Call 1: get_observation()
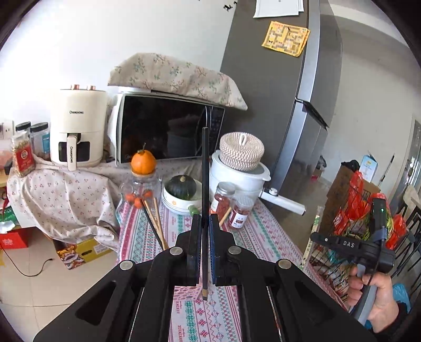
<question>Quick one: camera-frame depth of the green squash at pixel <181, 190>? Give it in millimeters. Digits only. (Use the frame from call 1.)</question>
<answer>536</answer>
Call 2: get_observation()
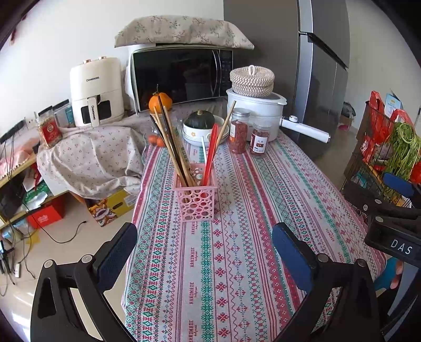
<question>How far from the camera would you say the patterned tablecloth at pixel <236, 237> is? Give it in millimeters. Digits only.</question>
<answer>308</answer>
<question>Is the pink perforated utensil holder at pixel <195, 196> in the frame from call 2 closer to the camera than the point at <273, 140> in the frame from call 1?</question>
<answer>Yes.</answer>
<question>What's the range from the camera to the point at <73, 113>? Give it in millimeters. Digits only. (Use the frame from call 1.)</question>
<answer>370</answer>
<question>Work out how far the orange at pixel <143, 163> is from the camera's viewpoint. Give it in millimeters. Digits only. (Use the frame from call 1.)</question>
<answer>470</answer>
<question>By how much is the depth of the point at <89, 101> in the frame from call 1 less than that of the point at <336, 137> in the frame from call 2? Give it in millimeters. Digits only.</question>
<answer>1171</answer>
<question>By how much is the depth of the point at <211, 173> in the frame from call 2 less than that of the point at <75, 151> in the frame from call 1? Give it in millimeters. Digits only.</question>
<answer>73</answer>
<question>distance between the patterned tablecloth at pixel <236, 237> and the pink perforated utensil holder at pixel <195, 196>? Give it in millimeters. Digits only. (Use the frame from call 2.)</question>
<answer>119</answer>
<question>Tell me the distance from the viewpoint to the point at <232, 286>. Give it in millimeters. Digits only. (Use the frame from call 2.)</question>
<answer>226</answer>
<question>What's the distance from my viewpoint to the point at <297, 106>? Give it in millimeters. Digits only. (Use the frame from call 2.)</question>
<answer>623</answer>
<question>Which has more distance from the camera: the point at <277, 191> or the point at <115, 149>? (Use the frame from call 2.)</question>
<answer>point at <115, 149></answer>
